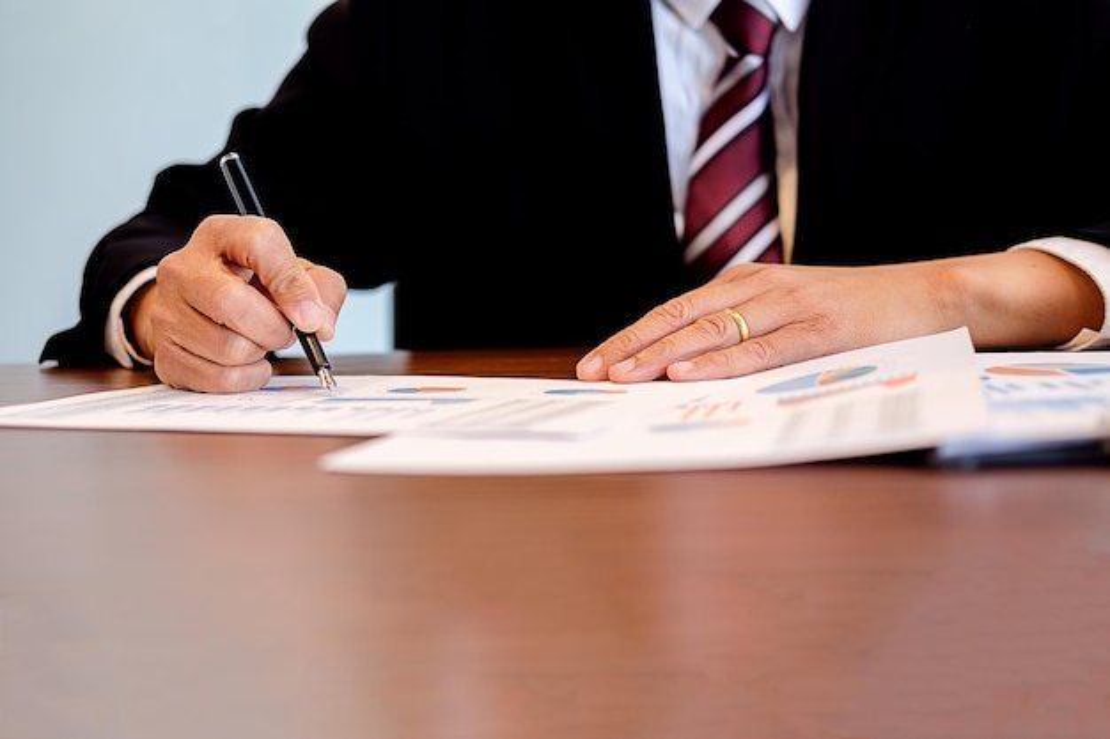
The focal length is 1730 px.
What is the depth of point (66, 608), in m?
0.567
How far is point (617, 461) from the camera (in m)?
0.653
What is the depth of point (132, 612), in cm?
56.2
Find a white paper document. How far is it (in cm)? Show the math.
Position in the image: (726, 420)
Endpoints: (327, 468), (976, 388)
Apparent size = sqrt((976 - 327)^2 + (468 - 388)^2) = 654 px
Real size: about 26.0 cm
Distance = focal length * real size / apparent size = 1730 * 26.0 / 654 = 68.8 cm
